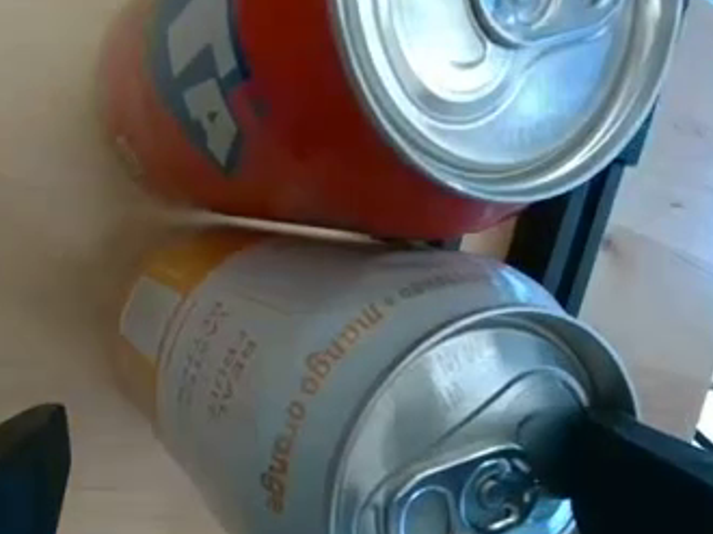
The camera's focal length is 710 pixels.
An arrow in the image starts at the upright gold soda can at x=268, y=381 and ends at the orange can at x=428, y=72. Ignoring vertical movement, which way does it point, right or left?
right
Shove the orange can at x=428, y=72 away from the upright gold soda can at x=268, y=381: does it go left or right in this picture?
right
